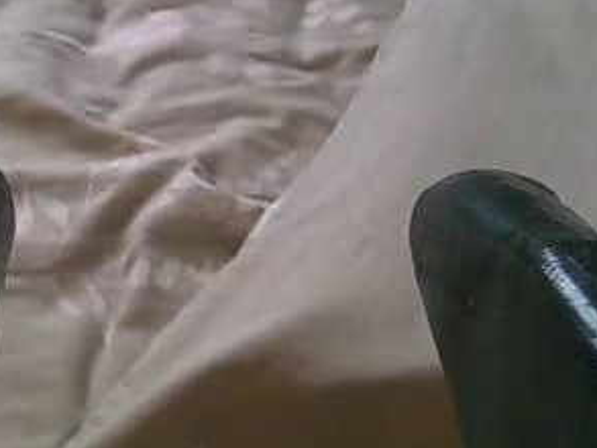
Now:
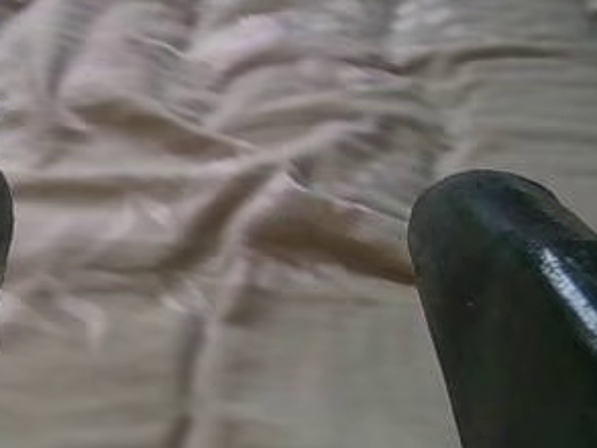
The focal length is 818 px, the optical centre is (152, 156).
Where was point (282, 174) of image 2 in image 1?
[186, 171]
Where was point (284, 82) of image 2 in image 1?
[190, 78]
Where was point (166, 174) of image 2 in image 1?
[66, 171]
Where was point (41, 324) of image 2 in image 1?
out of view
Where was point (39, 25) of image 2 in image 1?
out of view
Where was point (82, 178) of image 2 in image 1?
out of view
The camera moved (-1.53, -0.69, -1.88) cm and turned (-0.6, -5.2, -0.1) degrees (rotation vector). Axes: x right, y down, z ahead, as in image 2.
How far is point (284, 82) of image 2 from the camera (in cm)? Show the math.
Match in image 1: (190, 78)
Lens distortion: small
Corrected for the turn = (190, 78) rotated by (0.6, 5.2, 0.1) degrees = (265, 69)
Disparity in x = 265 - 284 = -19 px
Pixels from centre = 265 - 152 = 113 px
Depth = (focal length · move right - pixels from centre · move ahead) / disparity = (818 · (-1.53) - 113 · (-1.88)) / (-19) = (-1251.54 - (-212.44)) / (-19) = -1039.1 / (-19) = 54.7 cm
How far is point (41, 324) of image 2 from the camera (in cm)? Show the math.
Match in image 1: out of view, so can't triangulate
Depth ≈ 41.9 cm
